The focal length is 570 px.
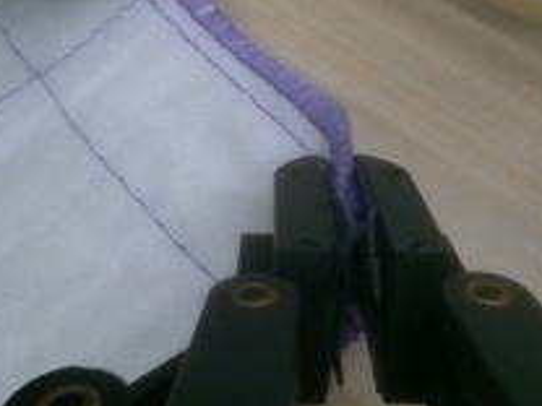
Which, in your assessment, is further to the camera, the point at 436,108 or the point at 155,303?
the point at 436,108

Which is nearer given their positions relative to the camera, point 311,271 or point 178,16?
point 311,271

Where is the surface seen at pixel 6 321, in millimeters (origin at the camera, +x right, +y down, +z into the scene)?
(-46, 21, 101)

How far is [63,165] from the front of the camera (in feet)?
0.381

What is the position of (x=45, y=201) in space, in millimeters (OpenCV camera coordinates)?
(-44, 0, 112)

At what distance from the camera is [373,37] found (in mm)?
141

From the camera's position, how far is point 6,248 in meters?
0.108

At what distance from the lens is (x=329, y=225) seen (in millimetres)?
81

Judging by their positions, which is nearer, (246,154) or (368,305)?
(368,305)

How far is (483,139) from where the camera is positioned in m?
0.131

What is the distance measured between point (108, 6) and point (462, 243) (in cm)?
10.1

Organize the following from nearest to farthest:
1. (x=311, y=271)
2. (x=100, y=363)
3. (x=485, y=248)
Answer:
(x=311, y=271) → (x=100, y=363) → (x=485, y=248)

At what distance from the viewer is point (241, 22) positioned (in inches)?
5.64

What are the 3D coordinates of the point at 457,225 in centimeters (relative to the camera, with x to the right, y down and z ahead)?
(4.1, 0.5, 12.5)

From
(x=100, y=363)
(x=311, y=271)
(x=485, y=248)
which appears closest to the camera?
(x=311, y=271)

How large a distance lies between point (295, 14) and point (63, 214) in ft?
0.253

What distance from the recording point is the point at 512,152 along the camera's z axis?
129 mm

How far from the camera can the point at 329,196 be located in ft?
0.299

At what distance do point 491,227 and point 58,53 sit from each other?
10.7 cm

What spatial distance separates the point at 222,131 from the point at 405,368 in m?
0.060

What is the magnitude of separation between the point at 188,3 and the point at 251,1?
2.0 cm

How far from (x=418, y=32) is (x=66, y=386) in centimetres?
11.8

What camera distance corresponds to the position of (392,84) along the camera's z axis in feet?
0.448
